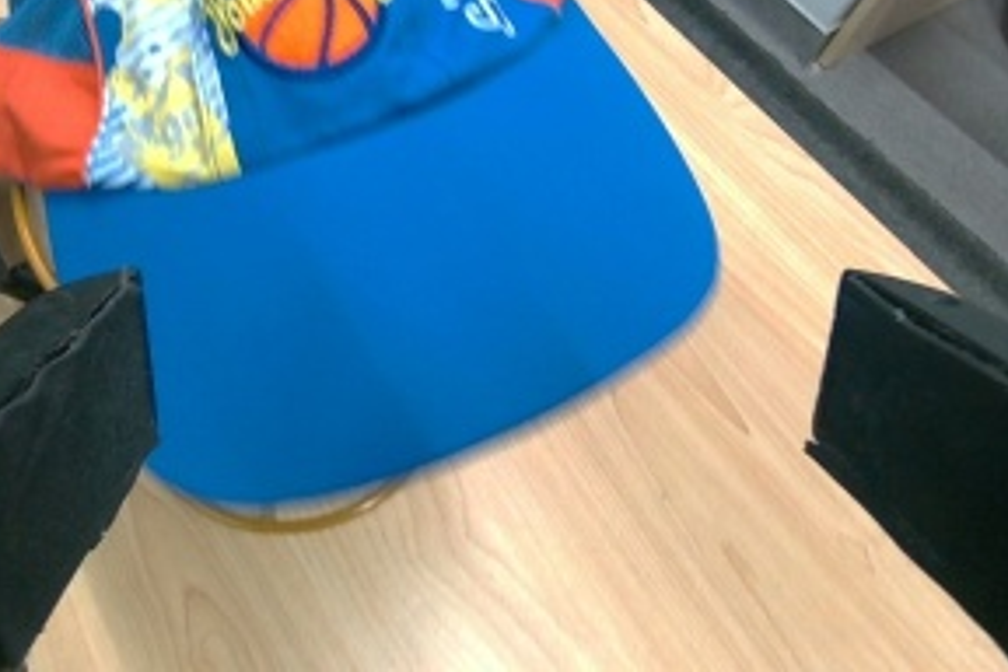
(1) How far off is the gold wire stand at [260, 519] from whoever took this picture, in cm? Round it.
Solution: 35cm
